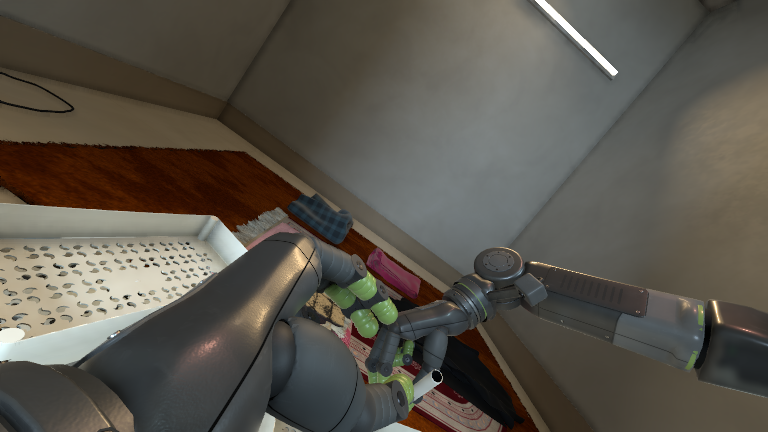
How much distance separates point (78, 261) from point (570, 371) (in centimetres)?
165.0

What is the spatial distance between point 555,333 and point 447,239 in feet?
3.126

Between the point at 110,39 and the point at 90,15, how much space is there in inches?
4.31

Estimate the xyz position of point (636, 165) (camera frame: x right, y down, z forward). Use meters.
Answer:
(1.464, -0.293, 1.693)

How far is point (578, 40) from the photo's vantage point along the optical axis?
1953mm

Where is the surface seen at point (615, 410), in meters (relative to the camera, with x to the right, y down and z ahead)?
(0.844, 0.709, 1.064)

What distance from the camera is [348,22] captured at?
1.919 m

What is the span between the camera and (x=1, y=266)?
35.6 centimetres

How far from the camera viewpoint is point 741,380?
0.264 m

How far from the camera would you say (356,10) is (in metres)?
1.907

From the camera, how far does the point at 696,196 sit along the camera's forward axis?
1.295 m

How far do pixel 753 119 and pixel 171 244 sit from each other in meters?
2.249

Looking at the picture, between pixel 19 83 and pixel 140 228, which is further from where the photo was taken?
pixel 19 83

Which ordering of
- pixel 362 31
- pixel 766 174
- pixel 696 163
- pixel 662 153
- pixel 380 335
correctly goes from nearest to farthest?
1. pixel 380 335
2. pixel 766 174
3. pixel 696 163
4. pixel 662 153
5. pixel 362 31

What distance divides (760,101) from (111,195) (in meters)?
2.462

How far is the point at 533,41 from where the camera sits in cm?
198.3

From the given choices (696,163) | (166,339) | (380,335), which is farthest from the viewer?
(696,163)

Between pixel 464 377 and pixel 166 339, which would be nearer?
pixel 166 339

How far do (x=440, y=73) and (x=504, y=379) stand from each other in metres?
1.855

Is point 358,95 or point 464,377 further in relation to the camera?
point 358,95

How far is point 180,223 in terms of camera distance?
0.585 meters

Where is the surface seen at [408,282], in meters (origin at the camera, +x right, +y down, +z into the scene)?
(0.124, 0.336, 1.477)

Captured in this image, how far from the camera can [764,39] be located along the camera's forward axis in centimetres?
149.7
